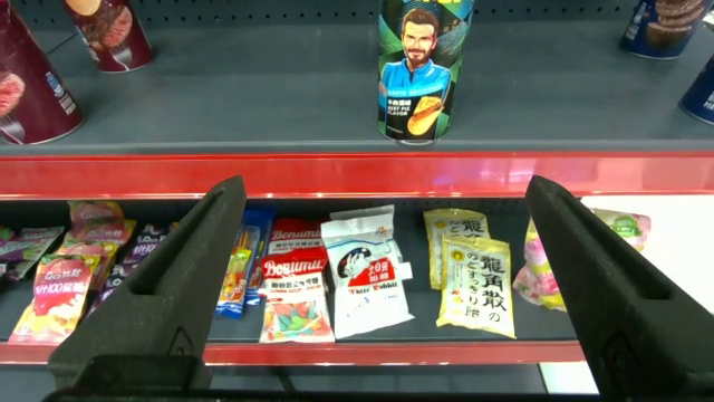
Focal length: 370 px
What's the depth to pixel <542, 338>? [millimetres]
645 millimetres
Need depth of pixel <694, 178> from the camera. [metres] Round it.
0.33 metres
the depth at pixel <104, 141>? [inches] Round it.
13 inches
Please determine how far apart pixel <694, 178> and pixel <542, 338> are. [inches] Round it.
16 inches
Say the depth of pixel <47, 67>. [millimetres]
327 millimetres
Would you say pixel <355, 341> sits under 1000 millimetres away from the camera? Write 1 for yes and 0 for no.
1
